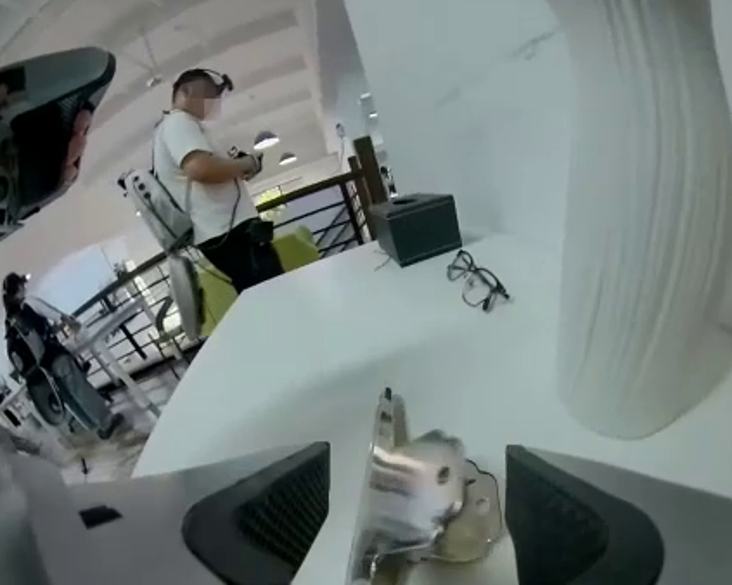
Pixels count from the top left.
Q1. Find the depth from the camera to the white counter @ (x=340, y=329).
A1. 33.7 centimeters

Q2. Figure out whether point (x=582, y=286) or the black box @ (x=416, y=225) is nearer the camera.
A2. Point (x=582, y=286)

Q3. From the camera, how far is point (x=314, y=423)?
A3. 21.0 centimeters

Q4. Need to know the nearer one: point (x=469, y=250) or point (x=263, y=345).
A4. Point (x=263, y=345)

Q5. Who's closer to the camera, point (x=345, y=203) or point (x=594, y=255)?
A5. Point (x=594, y=255)

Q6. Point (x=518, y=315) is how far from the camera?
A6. 23.9 centimeters

